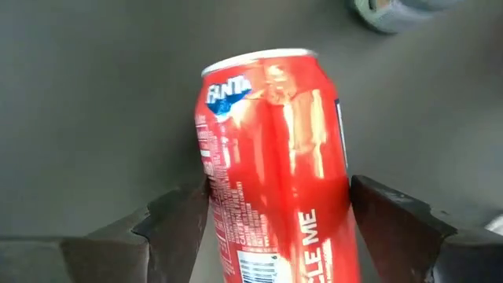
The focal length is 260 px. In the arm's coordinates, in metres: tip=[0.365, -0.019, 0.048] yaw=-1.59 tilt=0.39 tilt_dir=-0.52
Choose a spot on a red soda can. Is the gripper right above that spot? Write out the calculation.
Red soda can: at (270, 157)
Where the gripper would land: (280, 186)
Offset right in the image ≈ -0.009 m
Offset up in the image ≈ 0.014 m
Image right, in the arm's axes = (cos(yaw), sin(yaw)) = (cos(-1.59), sin(-1.59)) = (-0.019, -1.000)
Image up, in the arm's axes = (-sin(yaw), cos(yaw)) = (1.000, -0.019)
Move = offset right × image right + offset up × image up = -0.009 × (-0.019, -1.000) + 0.014 × (1.000, -0.019) = (0.014, 0.009) m
Goal = tip + move = (0.365, -0.019) + (0.014, 0.009) = (0.379, -0.010) m
Distance to move = √(0.014² + 0.009²) = 0.017 m
Lined up (within 0.02 m)? 0.017 < 0.02, so yes
